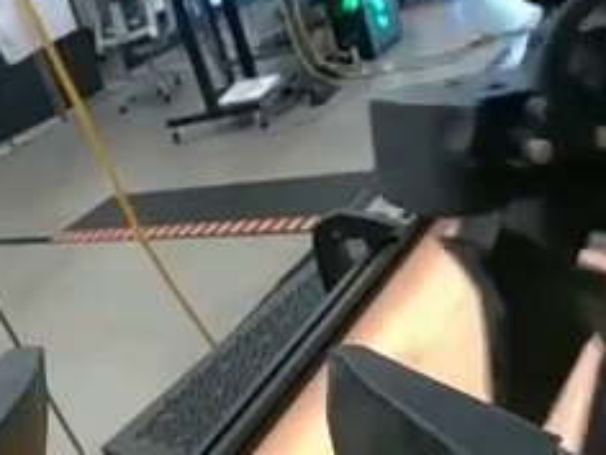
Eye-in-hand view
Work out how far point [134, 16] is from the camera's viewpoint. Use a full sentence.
The depth at point [134, 16] is 5.27 m.
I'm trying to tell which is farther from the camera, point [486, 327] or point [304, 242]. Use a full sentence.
Between point [486, 327] and point [304, 242], the object deeper in the scene is point [304, 242].
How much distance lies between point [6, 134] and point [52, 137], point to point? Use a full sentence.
Between point [6, 134] and point [52, 137], the distance is 0.32 m.
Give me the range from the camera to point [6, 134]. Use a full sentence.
The estimated depth of point [6, 134] from the camera is 5.40 m.
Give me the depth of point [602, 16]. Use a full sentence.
The camera sees point [602, 16] at a depth of 0.24 m.
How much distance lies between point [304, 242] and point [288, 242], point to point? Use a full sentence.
Between point [304, 242] and point [288, 242], the distance is 0.06 m.
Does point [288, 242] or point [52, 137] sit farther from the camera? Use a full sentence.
Given point [288, 242] and point [52, 137], the farther one from the lens is point [52, 137].
